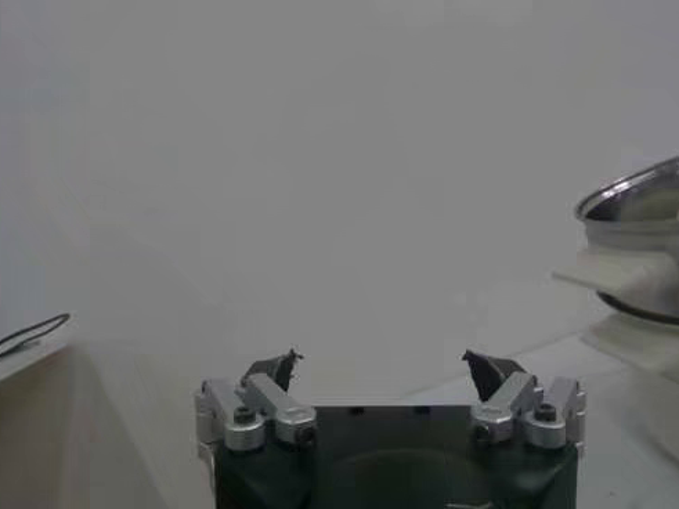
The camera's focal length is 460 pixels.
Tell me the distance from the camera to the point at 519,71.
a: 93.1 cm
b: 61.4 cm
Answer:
b
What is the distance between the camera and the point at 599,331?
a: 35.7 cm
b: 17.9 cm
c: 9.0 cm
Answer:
a
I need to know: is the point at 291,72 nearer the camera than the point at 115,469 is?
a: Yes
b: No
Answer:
a
